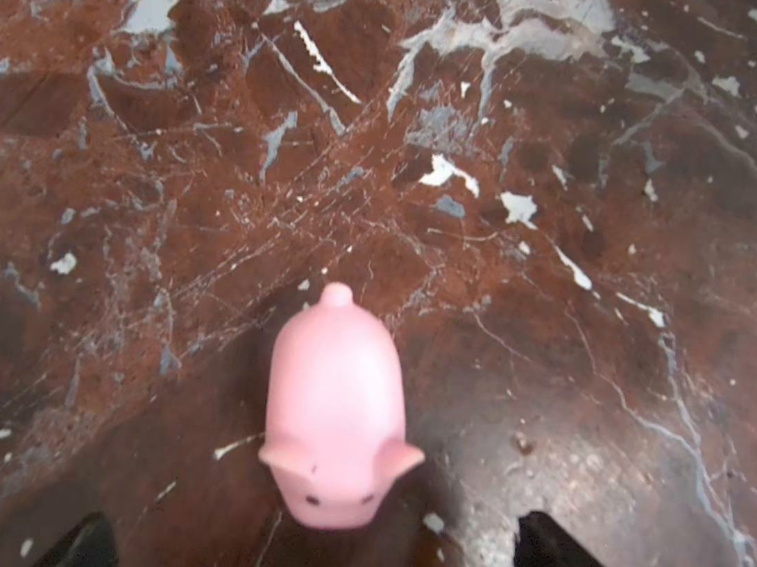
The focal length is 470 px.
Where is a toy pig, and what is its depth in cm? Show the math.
Location: (334, 414)
Edge pixels: (265, 425), (403, 390)
Apparent size = √((403 − 265)² + (425 − 390)²) = 142 px
Real size ≈ 3.1 cm
Distance = focal length × real size ÷ apparent size = 470 × 3.1 ÷ 142 = 10.3 cm
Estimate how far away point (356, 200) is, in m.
0.134
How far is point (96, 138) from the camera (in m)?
0.134
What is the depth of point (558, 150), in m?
0.140
